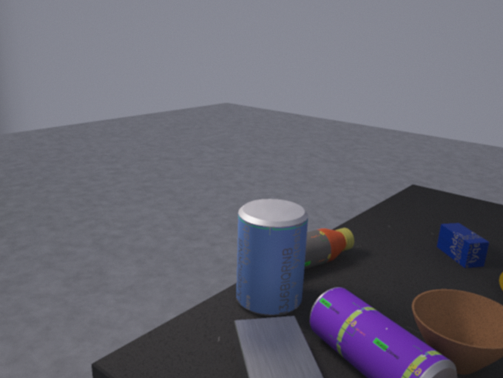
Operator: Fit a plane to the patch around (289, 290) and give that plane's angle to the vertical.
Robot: approximately 0 degrees
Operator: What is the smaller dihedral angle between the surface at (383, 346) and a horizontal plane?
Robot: approximately 41 degrees
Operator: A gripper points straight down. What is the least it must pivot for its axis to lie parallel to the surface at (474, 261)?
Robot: approximately 0 degrees
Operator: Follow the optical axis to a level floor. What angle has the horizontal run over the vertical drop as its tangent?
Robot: approximately 72 degrees
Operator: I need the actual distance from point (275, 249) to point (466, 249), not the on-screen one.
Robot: approximately 0.297 m
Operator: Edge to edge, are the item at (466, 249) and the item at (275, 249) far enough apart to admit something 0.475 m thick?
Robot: no
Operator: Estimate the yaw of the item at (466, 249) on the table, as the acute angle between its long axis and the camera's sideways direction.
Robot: approximately 78 degrees
